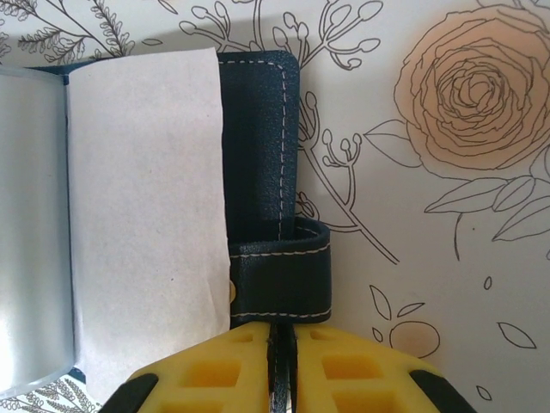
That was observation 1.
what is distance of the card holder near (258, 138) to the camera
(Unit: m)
0.085 m or so.
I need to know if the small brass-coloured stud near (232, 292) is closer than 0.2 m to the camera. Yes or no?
Yes
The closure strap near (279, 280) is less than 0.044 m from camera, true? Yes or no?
No
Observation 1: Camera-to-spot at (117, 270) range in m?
0.090 m from the camera.
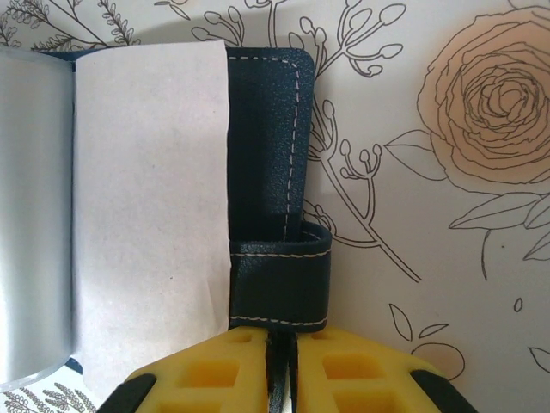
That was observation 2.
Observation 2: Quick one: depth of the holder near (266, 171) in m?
The holder near (266, 171) sits about 0.082 m away.
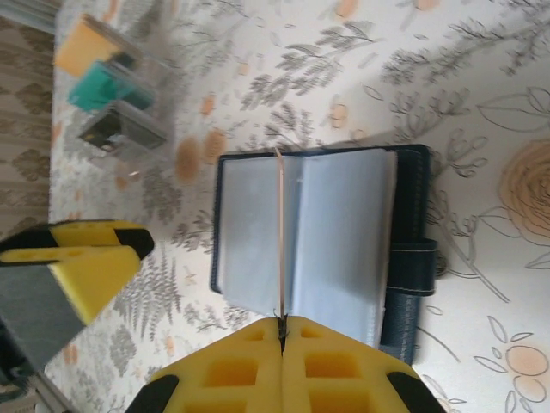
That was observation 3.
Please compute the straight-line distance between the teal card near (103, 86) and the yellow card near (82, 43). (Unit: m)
0.040 m
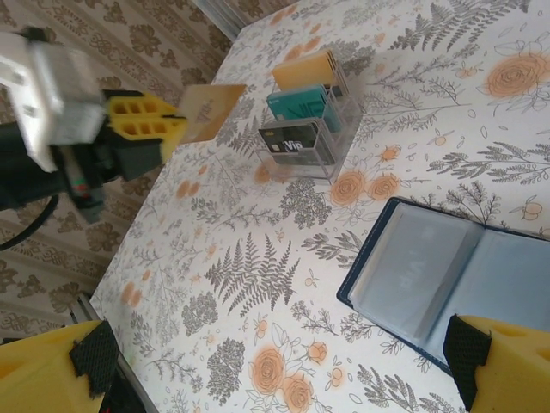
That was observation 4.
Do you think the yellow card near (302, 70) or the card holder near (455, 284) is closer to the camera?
Pretty sure it's the card holder.
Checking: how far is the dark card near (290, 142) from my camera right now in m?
The dark card near (290, 142) sits about 0.388 m away.
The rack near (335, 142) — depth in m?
0.361 m.
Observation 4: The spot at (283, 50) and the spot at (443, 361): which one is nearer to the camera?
Pretty sure it's the spot at (443, 361).
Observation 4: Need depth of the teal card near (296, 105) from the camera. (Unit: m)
That's 0.381 m.
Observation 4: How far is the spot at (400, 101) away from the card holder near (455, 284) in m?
About 0.208 m.
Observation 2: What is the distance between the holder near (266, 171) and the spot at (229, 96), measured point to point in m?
That's roughly 0.020 m.
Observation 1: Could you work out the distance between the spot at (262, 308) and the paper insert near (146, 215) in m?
Around 0.038 m, point to point.
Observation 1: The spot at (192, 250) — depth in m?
Maybe 0.083 m.
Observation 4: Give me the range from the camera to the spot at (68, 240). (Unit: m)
The camera is 0.686 m from the spot at (68, 240).
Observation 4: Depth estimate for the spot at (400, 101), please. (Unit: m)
Depth: 0.356 m.
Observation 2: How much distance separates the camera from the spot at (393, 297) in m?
About 0.086 m.
